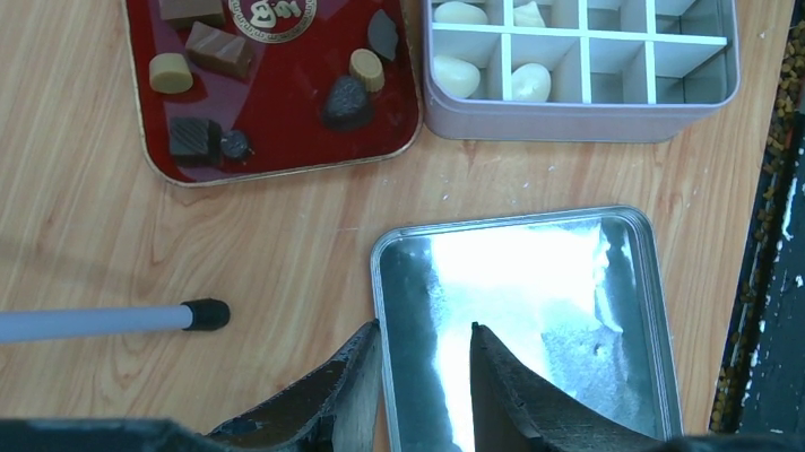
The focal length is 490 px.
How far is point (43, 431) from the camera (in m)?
0.03
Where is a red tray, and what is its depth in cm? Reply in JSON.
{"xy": [269, 104], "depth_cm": 31.1}
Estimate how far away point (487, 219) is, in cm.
31.5
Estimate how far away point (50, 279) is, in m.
0.29
